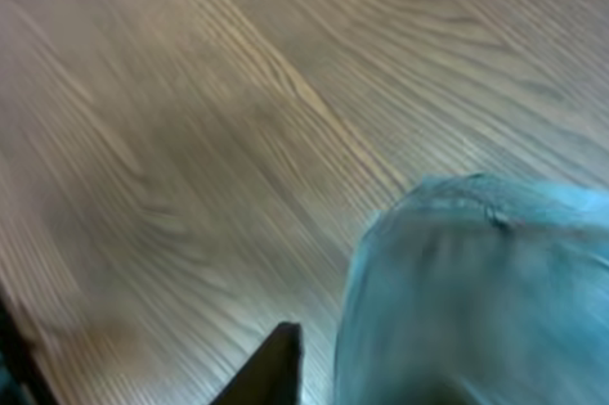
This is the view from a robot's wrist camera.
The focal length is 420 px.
How far apart are the jaw tips and the spot near column 546, row 283? I need it in mm. No need to be exact. Answer: Estimated at 228 millimeters.
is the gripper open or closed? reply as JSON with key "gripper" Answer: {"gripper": "open"}
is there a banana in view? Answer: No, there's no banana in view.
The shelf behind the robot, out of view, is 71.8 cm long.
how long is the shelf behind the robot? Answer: The shelf behind the robot is 71.8 cm long.
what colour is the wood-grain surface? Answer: greyish brown
